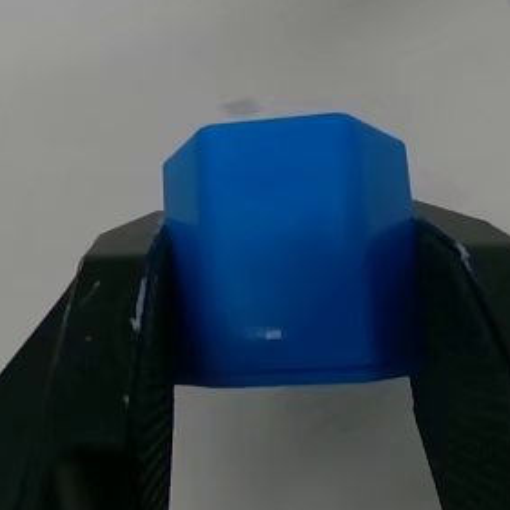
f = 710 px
The width across the blue block works out to 2.8 cm.
The depth at the blue block is 7.8 cm.
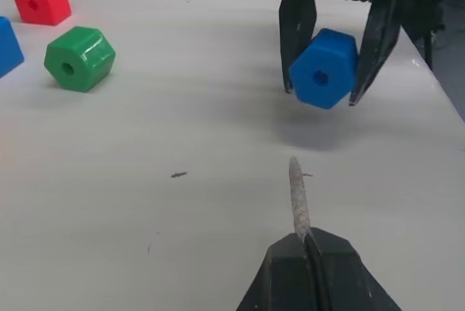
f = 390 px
The width across the green block works out to 3.8 cm.
The depth at the green block is 22.4 cm.
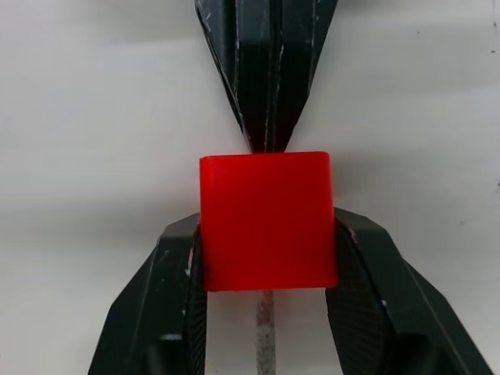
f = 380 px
The width across the red block works out to 2.8 cm.
The depth at the red block is 7.9 cm.
